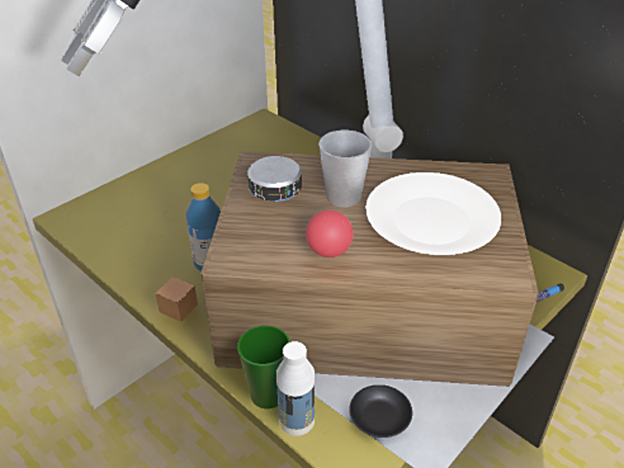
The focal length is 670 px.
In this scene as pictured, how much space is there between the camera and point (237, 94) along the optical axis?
5.228 feet

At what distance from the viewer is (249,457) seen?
5.310 ft

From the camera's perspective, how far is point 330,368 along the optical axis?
102.9cm

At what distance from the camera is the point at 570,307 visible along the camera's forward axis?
135.1 cm

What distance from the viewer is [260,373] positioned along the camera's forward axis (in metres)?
0.925

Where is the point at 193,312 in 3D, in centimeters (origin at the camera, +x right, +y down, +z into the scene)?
(-20.0, 13.3, 114.4)

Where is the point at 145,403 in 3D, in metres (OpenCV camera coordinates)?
(-0.429, 0.438, 1.741)

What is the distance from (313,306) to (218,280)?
137 mm

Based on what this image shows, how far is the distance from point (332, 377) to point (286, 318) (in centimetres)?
13.8

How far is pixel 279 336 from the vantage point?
0.967 metres

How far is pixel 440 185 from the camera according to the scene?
41.94 inches

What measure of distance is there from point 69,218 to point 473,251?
808 mm

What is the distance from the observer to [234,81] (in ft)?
5.140

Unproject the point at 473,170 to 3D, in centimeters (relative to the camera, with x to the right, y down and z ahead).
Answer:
(27.0, -10.5, 112.1)

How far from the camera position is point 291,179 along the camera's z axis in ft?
3.421

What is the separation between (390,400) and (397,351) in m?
0.073

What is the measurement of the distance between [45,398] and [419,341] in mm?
1185

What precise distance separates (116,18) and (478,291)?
0.656 m
